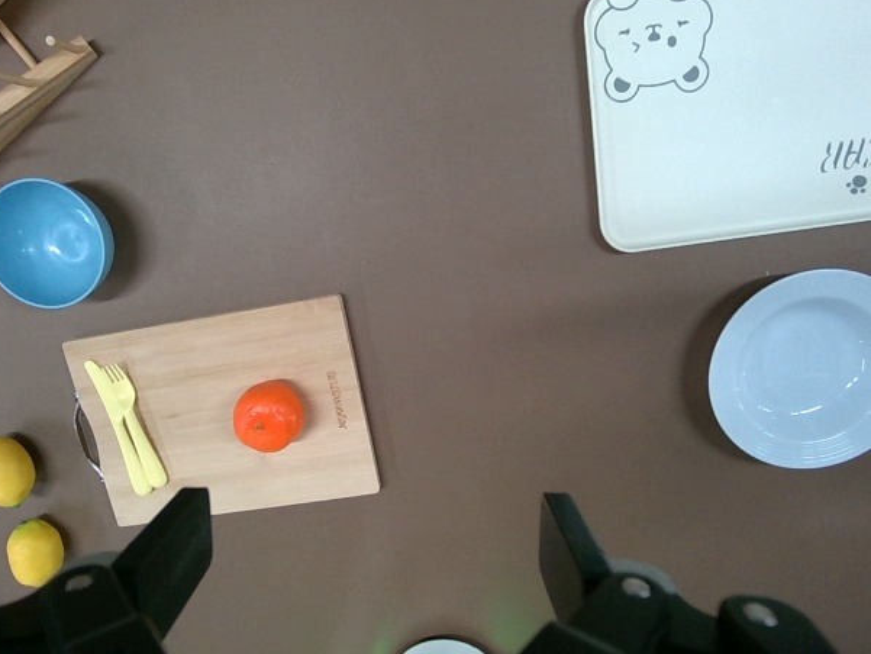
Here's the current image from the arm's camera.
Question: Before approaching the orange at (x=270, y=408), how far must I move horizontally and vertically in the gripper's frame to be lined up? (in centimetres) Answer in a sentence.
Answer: It's 13.9cm to the left and 7.5cm down in the gripper's frame.

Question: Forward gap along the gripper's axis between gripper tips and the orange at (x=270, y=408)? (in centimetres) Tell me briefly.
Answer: Still 41.9cm.

